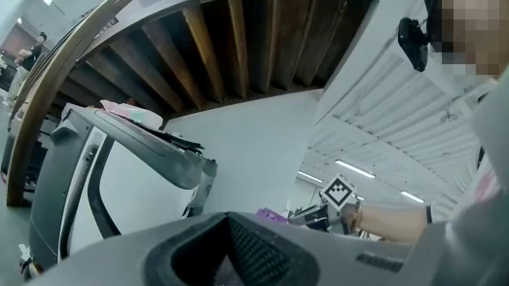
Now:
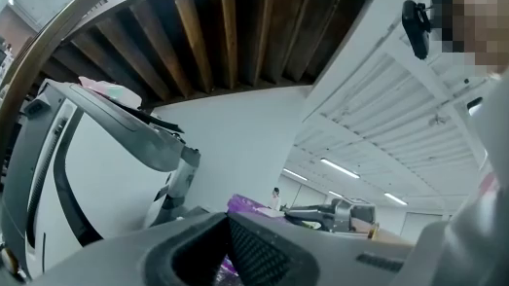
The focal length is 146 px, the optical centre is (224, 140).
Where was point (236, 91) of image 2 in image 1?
[248, 100]
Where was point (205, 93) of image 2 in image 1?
[218, 103]
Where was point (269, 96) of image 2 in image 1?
[281, 103]
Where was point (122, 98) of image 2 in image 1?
[146, 121]
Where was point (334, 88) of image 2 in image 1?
[345, 90]
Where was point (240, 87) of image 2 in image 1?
[253, 95]
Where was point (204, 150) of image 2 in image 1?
[220, 159]
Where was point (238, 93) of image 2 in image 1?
[251, 102]
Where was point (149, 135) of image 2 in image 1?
[177, 157]
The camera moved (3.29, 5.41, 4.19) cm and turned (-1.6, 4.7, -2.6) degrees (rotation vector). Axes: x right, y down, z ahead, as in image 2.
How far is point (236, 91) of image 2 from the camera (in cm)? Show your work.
In image 1: (248, 100)
Lens distortion: small
Without the rotation = (248, 100) rotated by (1.6, -4.7, 2.6) degrees = (238, 97)
Shift in y = 97 - 91 = 6 px, too small to triangulate
Depth ≈ 169.9 cm
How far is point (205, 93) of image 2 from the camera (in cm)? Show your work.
In image 1: (218, 103)
Lens distortion: small
Without the rotation = (218, 103) rotated by (1.6, -4.7, 2.6) degrees = (208, 98)
Shift in y = 98 - 93 = 5 px, too small to triangulate
Depth ≈ 171.5 cm
